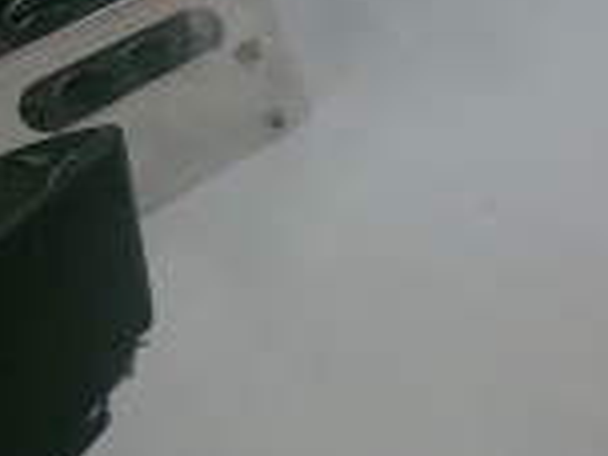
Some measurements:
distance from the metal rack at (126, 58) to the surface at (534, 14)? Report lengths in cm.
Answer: 15.1 centimetres or so.
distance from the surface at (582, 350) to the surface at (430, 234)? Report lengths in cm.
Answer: 6.4 centimetres or so.
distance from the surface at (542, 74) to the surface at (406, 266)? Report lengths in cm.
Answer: 9.4 centimetres or so.
